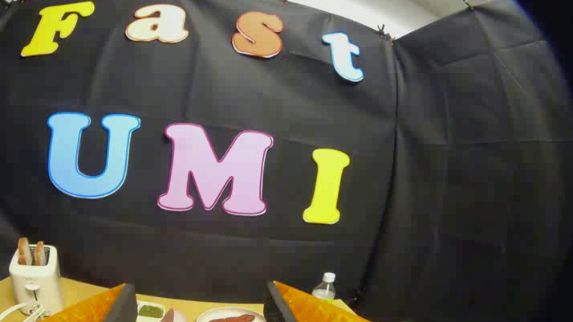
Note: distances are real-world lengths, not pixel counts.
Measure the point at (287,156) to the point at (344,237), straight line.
It comes to 43.4 centimetres.
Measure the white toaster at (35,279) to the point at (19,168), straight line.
It comes to 51.0 centimetres.
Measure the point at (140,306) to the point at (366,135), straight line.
It comes to 107.0 centimetres.
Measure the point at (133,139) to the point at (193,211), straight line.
It comes to 33.0 centimetres.
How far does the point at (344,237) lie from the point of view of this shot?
Estimated at 99.9 centimetres.
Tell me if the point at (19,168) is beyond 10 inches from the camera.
yep
